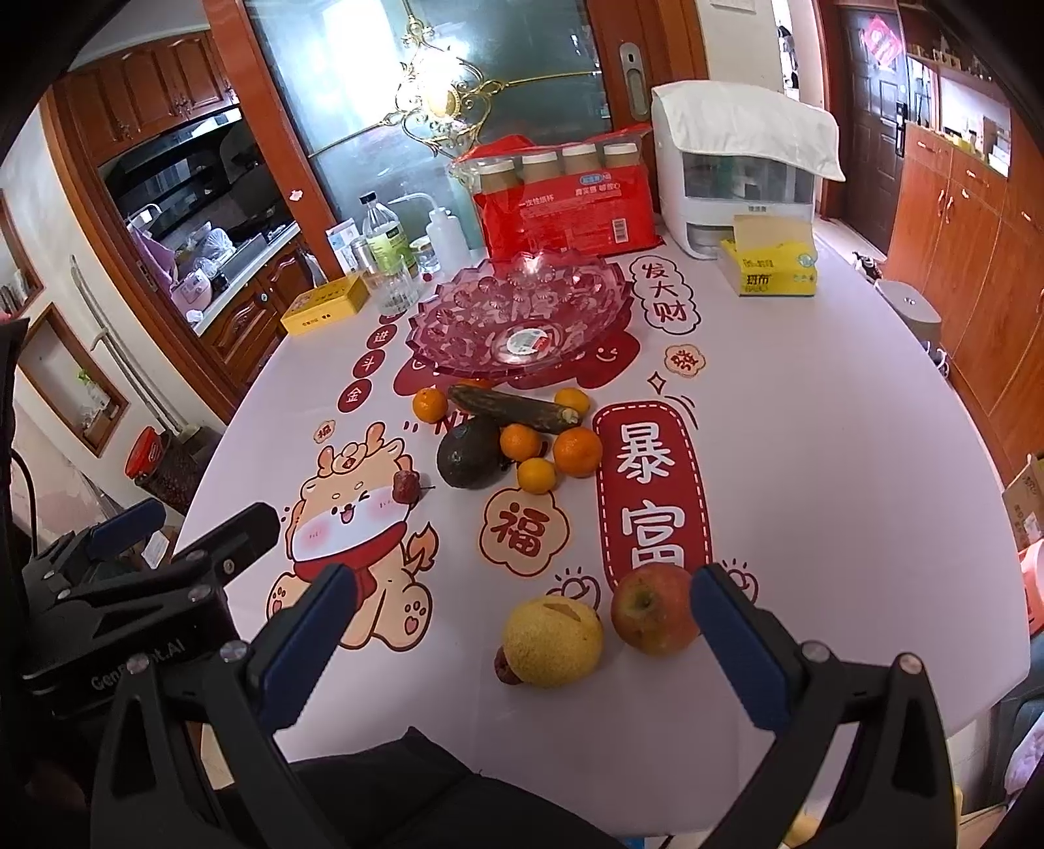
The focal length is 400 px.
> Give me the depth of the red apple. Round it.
23 centimeters
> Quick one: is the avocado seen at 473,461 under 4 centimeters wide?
no
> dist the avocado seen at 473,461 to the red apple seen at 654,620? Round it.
21 centimeters
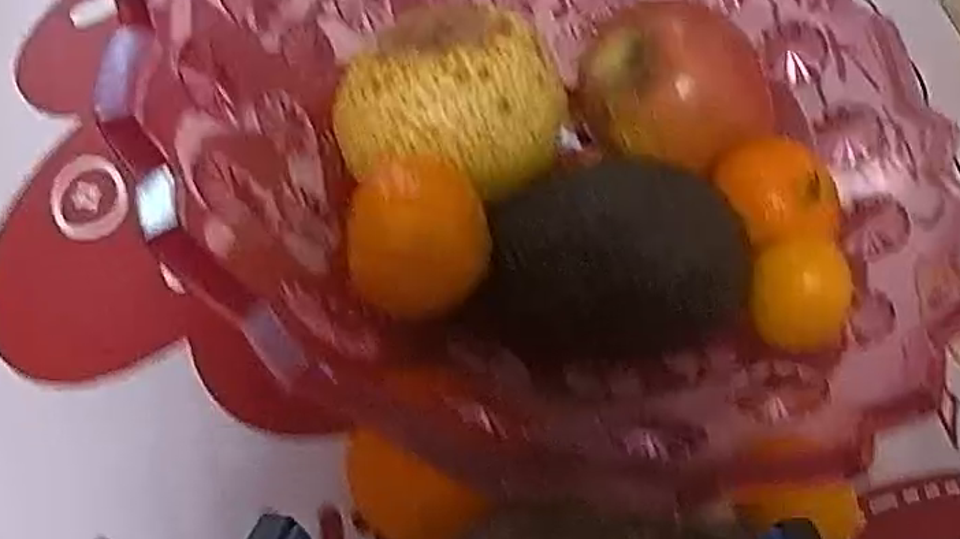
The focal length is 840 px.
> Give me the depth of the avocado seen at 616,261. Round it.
21 centimeters
